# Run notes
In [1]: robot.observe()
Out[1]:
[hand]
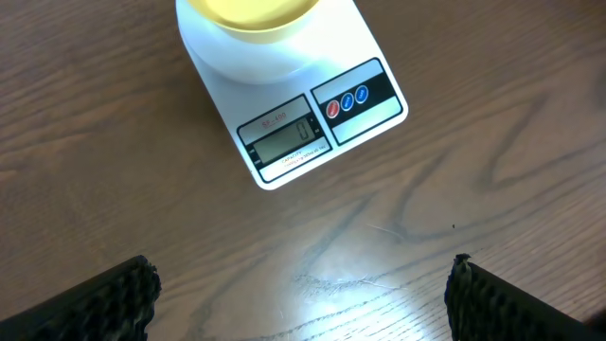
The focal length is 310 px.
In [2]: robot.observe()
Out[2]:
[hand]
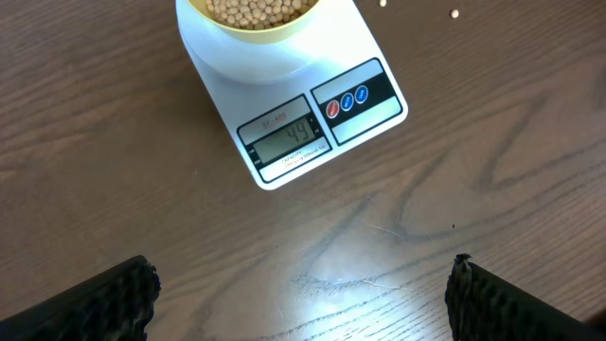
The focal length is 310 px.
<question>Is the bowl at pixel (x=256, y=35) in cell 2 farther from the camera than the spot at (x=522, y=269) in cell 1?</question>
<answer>Nope.</answer>
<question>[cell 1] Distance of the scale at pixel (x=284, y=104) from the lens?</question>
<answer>269 mm.</answer>
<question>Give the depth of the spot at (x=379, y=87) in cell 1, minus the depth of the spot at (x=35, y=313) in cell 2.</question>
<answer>211 mm.</answer>
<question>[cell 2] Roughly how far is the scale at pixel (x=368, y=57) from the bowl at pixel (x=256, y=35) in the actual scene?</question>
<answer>105 mm.</answer>
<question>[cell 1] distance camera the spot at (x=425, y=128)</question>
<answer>289 mm.</answer>
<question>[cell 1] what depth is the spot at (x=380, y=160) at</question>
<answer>287 mm.</answer>
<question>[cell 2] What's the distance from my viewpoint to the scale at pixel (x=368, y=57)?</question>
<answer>271 mm.</answer>
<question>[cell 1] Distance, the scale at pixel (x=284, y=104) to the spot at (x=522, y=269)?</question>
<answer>265 mm.</answer>
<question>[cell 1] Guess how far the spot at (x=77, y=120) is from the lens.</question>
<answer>288 mm.</answer>
